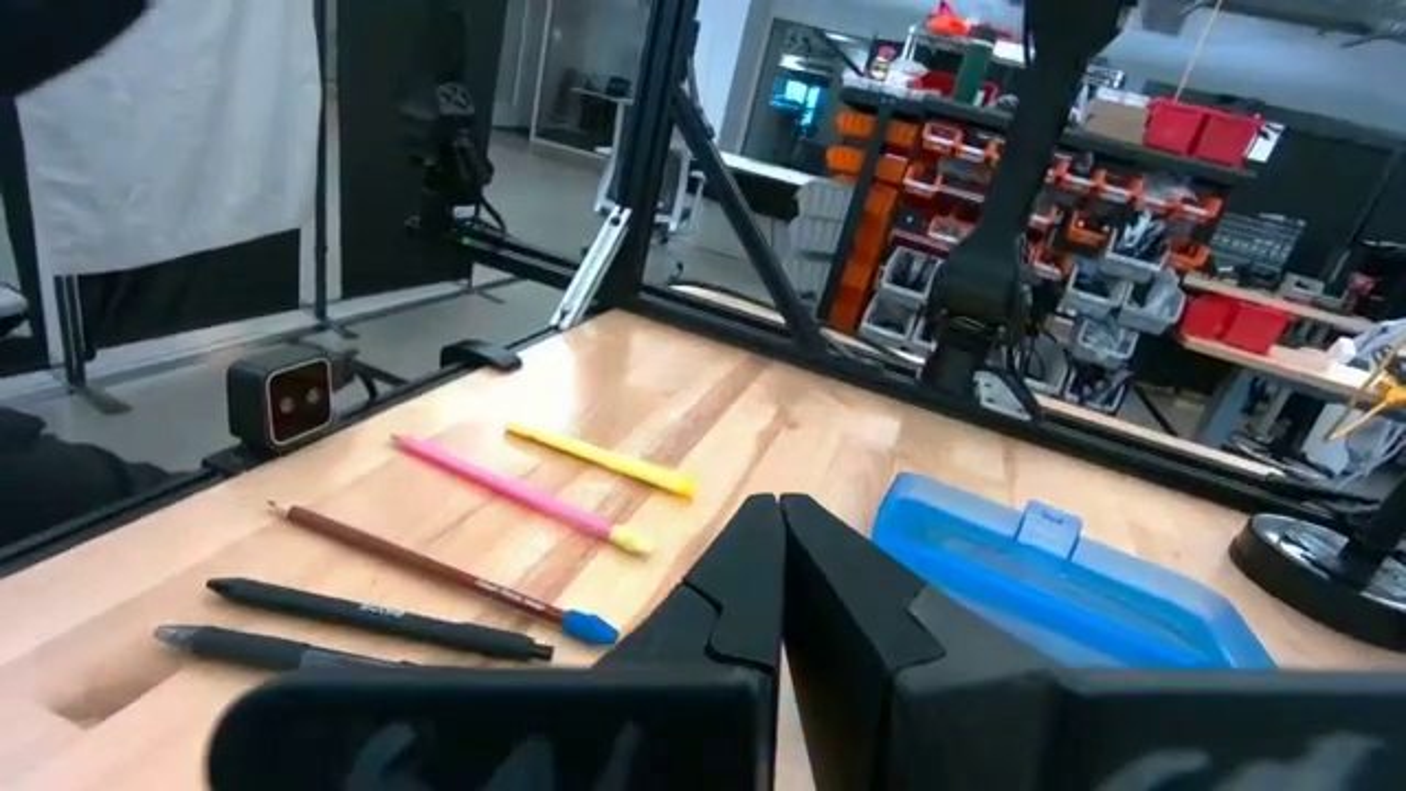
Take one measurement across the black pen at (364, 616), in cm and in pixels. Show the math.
Actual size ~ 14.6 cm
Edge pixels: (207, 585), (551, 654)
Apparent size = sqrt((551 - 207)**2 + (654 - 585)**2) = 351 px
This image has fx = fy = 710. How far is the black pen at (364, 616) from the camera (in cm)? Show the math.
Distance = focal length * actual size / apparent size = 710 * 14.6 / 351 = 29.5 cm
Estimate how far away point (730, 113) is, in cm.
458.6
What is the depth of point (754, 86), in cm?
447.1
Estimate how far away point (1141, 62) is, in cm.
386.9
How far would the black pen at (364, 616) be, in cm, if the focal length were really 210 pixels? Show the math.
Distance = focal length * actual size / apparent size = 210 * 14.6 / 351 = 8.7 cm
